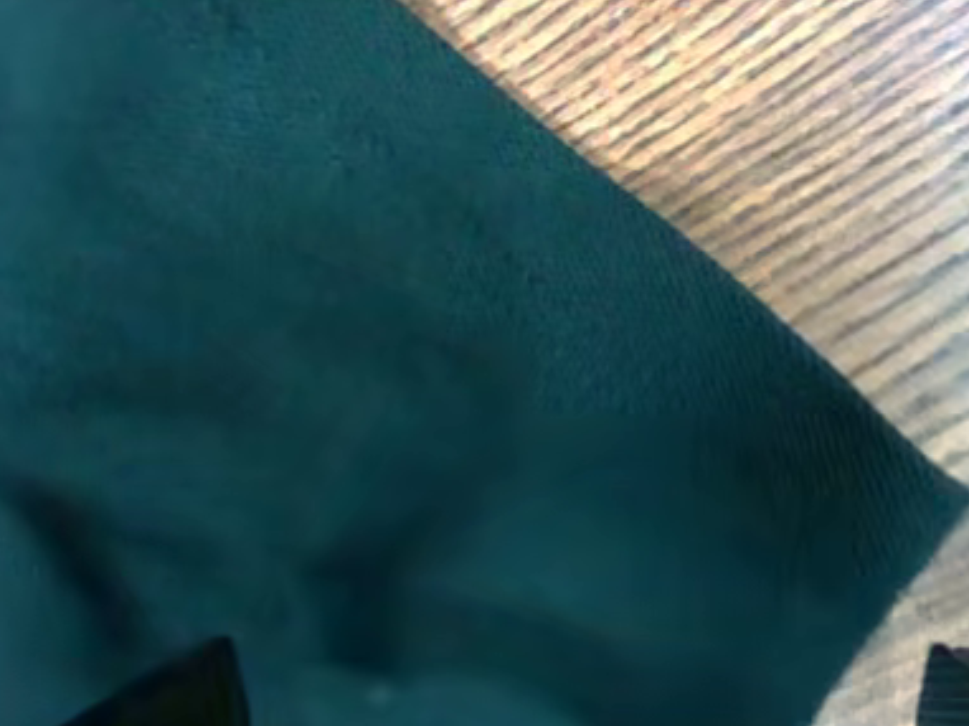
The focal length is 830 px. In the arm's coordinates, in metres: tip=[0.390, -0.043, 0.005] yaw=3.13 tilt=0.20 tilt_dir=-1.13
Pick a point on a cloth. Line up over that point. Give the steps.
Cloth: pixel (280, 374)
Going straight down, the gripper lands at: (610, 616)
Offset right in the image ≈ -0.044 m
Offset up in the image ≈ 0.031 m
Image right, in the arm's axes = (cos(yaw), sin(yaw)) = (cos(3.13), sin(3.13)) = (-1.000, 0.012)
Image up, in the arm's axes = (-sin(yaw), cos(yaw)) = (-0.012, -1.000)
Move = offset right · image right + offset up · image up = -0.044 · (-1.000, 0.012) + 0.031 · (-0.012, -1.000) = (0.044, -0.032) m
Goal = tip + move = (0.390, -0.043) + (0.044, -0.032) = (0.434, -0.075) m
Distance to move = √(0.044² + (-0.032)²) = 0.054 m
Lined up before the move (within 0.02 m)? 0.054 ≥ 0.02, so no
